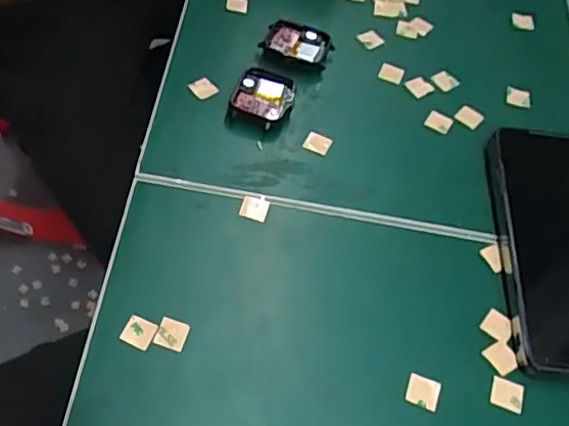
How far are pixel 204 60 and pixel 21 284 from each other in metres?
0.788

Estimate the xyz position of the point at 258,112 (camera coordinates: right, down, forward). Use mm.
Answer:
(-18, -65, 383)

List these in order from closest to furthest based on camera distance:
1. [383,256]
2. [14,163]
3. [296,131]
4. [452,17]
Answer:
[383,256] → [296,131] → [452,17] → [14,163]

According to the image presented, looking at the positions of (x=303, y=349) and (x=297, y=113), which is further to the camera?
(x=297, y=113)

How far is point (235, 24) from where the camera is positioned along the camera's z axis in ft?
1.491

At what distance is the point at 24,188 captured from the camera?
1146mm

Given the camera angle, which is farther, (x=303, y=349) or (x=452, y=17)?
(x=452, y=17)

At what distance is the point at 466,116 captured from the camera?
16.46 inches

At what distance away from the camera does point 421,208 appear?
1.196 feet

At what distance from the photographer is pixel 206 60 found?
0.420 m

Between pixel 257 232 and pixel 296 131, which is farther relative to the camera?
pixel 296 131

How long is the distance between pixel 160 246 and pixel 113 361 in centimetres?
7.2

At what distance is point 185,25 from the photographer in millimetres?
450

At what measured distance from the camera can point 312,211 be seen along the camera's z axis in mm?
353

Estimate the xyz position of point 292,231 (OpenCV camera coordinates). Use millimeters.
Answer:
(4, 11, 343)

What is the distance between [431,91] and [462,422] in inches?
9.15

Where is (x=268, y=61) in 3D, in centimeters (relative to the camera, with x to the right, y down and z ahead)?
(-1.3, -10.5, 41.7)

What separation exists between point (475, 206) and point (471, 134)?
0.066 m

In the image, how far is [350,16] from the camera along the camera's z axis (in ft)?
1.568

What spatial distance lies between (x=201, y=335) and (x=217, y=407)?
0.039 meters

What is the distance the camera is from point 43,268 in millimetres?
1060

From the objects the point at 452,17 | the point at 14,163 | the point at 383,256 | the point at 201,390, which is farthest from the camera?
the point at 14,163

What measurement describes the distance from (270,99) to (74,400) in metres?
0.229
